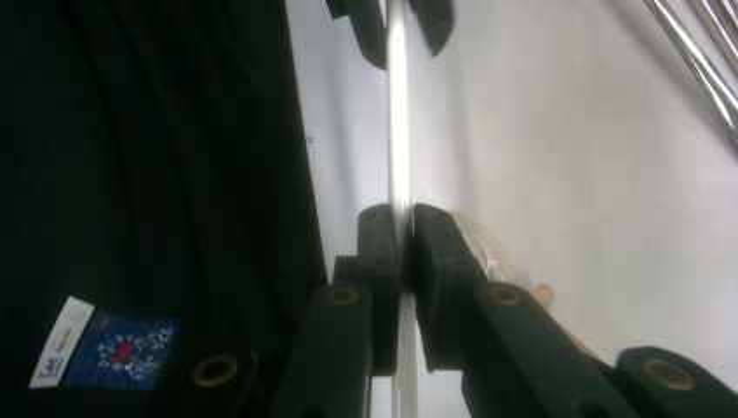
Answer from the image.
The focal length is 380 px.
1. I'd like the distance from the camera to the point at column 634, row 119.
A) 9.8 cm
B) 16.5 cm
B) 16.5 cm
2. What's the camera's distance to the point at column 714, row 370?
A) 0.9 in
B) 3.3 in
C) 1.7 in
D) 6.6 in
D) 6.6 in
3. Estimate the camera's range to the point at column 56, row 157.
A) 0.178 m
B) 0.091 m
A) 0.178 m
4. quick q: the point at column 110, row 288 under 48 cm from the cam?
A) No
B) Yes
B) Yes
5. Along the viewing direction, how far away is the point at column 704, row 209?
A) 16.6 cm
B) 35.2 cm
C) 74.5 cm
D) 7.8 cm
A) 16.6 cm
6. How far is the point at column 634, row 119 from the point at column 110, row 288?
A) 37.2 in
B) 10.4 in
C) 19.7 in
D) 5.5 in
B) 10.4 in
